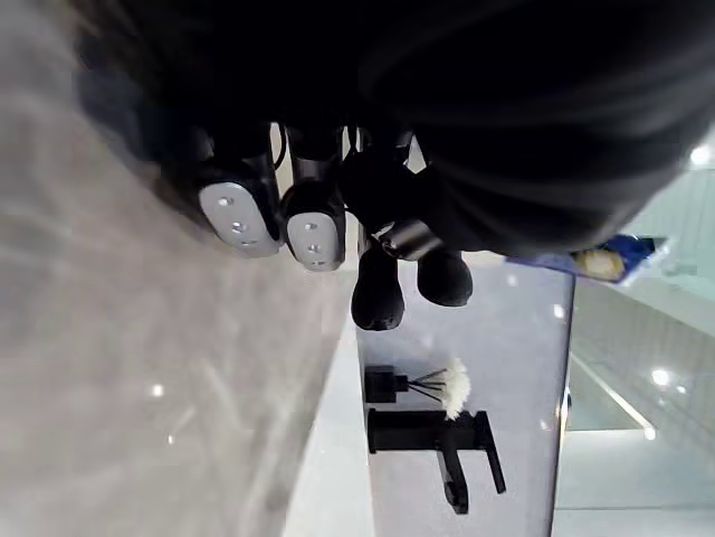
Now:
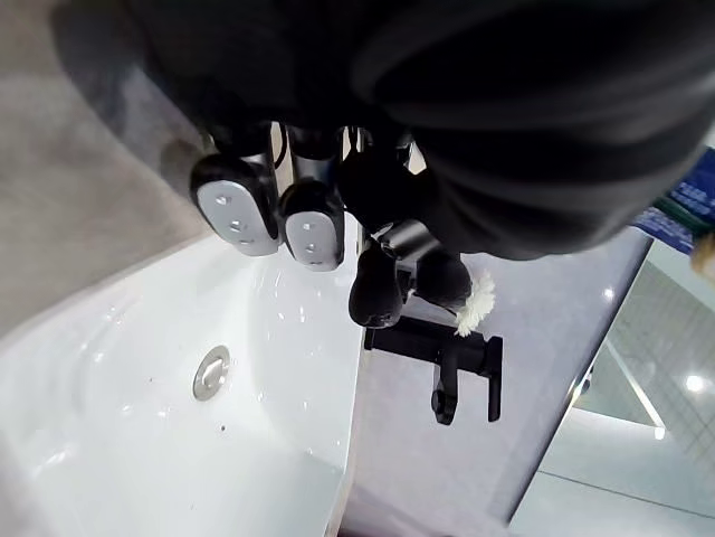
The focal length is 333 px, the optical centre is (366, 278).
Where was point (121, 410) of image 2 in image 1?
out of view
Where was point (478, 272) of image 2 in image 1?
[449, 358]
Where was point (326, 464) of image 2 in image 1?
out of view
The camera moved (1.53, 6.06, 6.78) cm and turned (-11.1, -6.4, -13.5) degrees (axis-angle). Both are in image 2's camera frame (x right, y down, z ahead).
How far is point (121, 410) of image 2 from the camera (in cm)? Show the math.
Same point in image 1: out of view, so can't triangulate
Depth by eye: about 23.4 cm
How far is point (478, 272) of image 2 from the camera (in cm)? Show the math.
Same point in image 1: (449, 358)
Lens distortion: small
Corrected for the turn = (449, 358) rotated by (11.1, 6.4, 13.5) degrees = (472, 315)
Disparity in y = 315 - 272 = 43 px
Pixels from centre = 315 - 278 = 37 px
Depth = (focal length * move down - pixels from centre * move ahead) / disparity = (333 * 6.06 - 37 * 6.78) / 43 = (2017.98 - 250.86) / 43 = 1767.12 / 43 = 41.1 cm
